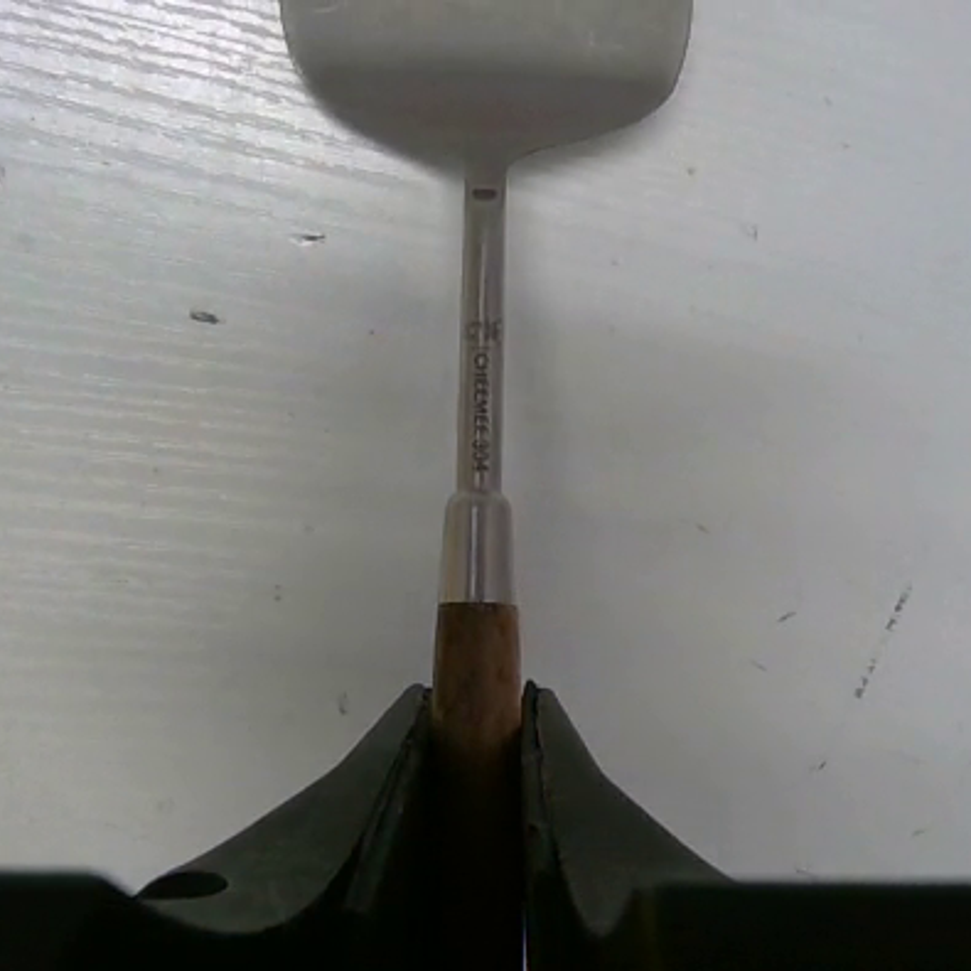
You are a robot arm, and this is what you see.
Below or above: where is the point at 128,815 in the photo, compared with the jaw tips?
below
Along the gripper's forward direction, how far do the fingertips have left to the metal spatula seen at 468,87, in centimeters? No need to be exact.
7
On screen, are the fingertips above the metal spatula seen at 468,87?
no
